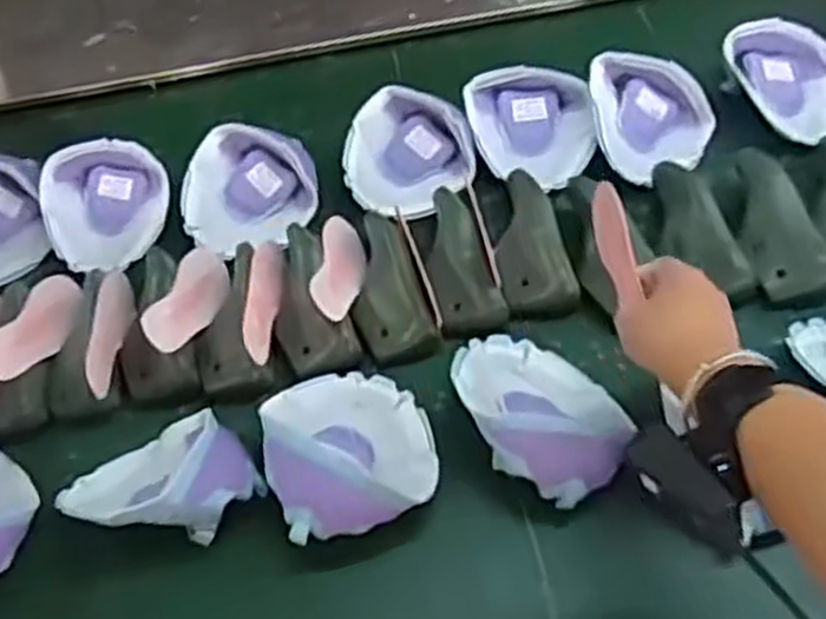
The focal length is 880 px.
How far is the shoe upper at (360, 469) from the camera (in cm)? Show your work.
Edge pixels: (266, 477), (432, 430)
True span: about 13.6 cm
Span in the image = sqrt((432 - 266)^2 + (477 - 430)^2) = 173 px
Distance from the camera = focal length * true span / span in the image = 880 * 13.6 / 173 = 69.2 cm
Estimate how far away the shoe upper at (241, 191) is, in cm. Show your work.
Edge pixels: (180, 193), (318, 192)
True span: about 14.3 cm
Span in the image = sqrt((318 - 180)^2 + (193 - 192)^2) = 138 px
Distance from the camera = focal length * true span / span in the image = 880 * 14.3 / 138 = 91.2 cm
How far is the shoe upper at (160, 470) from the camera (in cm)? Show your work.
Edge pixels: (77, 519), (232, 431)
True span: about 14.0 cm
Span in the image = sqrt((232 - 77)^2 + (519 - 431)^2) = 178 px
Distance from the camera = focal length * true span / span in the image = 880 * 14.0 / 178 = 69.2 cm
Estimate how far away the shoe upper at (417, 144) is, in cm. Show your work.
Edge pixels: (409, 87), (409, 220)
True span: about 13.8 cm
Span in the image = 220 - 87 = 133 px
Distance from the camera = focal length * true span / span in the image = 880 * 13.8 / 133 = 91.3 cm
